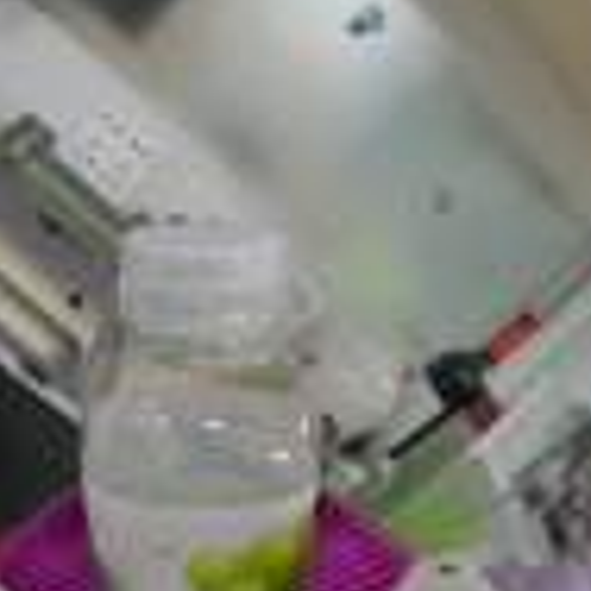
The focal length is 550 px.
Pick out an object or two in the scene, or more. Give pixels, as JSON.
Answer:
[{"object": "clear plastic water bottle", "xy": [198, 474]}]

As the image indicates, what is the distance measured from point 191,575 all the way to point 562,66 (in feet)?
1.739

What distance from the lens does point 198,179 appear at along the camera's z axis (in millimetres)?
516

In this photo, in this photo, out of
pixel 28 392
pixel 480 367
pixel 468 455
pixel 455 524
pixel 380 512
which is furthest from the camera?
pixel 480 367

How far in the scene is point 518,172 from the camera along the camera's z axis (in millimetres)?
561

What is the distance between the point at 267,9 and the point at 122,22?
0.144 m

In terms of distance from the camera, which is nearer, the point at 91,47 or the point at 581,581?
the point at 581,581

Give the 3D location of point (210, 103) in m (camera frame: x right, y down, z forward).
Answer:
(-0.080, -0.191, 0.520)

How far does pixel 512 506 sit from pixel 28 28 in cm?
63.8

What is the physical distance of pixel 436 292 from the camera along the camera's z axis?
62.5 cm

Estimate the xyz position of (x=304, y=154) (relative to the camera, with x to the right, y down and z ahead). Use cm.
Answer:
(1.3, -14.3, 54.9)

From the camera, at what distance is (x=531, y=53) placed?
1.608 feet

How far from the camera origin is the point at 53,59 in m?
0.463

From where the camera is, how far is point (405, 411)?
573 millimetres

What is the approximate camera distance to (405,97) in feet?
1.723

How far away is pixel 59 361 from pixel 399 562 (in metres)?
0.327

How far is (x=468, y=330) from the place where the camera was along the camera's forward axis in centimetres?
65.0

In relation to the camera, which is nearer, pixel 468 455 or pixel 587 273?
pixel 468 455
